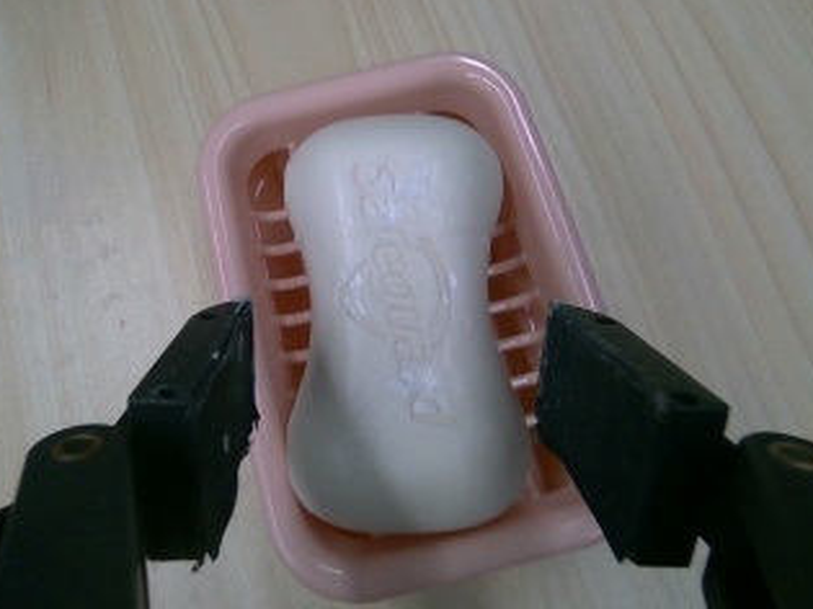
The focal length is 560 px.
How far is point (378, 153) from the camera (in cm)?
12.3
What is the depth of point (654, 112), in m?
0.17
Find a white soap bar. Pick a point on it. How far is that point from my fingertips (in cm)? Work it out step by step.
Where the fingertips would meet: at (386, 331), depth ≈ 11.2 cm
White soap bar: at (406, 434), depth ≈ 10.9 cm
Forward = object depth − fingertip depth = 10.9 − 11.2 = -0.3 cm
Right of the fingertips ≈ 0.4 cm
Down from the fingertips ≈ 2.0 cm
Distance = √(forward² + right² + down²) = √((-0.3)² + 0.4² + 2.0²) = 2.1 cm
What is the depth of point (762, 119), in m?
0.17
